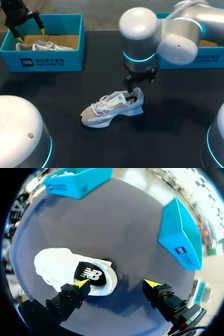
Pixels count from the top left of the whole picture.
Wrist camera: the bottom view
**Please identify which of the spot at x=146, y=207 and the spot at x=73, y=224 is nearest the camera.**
the spot at x=73, y=224

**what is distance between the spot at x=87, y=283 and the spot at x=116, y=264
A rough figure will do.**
152 mm

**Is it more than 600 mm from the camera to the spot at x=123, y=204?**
no

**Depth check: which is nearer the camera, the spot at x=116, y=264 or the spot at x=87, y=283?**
the spot at x=87, y=283

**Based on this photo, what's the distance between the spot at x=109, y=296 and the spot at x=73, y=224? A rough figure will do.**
296 mm

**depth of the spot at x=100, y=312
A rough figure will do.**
208 mm

